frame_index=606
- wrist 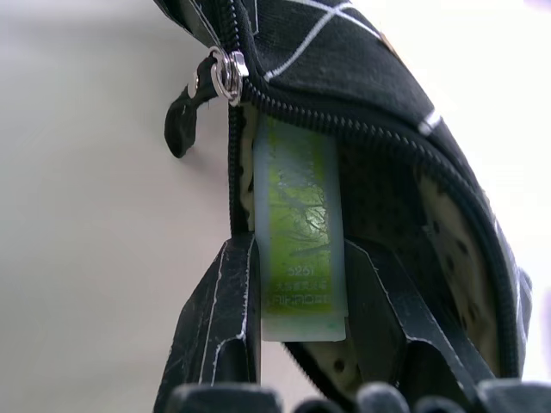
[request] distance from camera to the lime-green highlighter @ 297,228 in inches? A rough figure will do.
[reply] 3
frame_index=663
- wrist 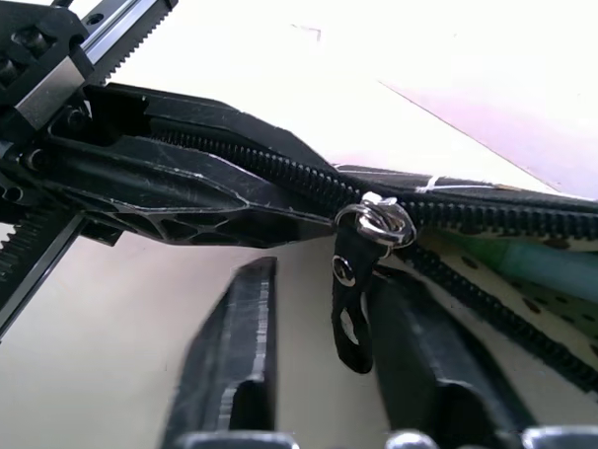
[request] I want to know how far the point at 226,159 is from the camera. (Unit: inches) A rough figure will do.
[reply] 3
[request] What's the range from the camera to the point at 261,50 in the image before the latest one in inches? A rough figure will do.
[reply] 3
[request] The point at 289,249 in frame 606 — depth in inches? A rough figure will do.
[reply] 3
